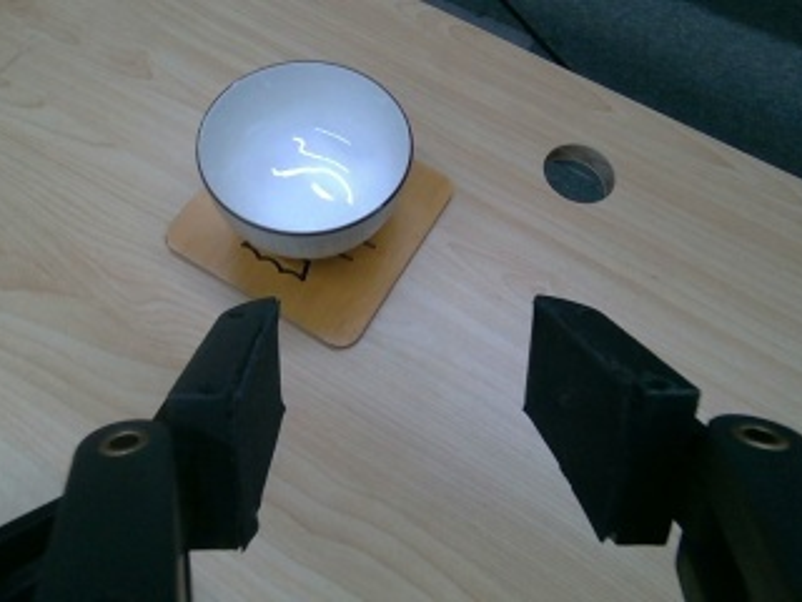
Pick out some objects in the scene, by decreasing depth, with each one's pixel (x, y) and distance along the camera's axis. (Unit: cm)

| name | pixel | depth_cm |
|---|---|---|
| wooden coaster | [334, 299] | 32.8 |
| white bowl | [299, 159] | 29.3 |

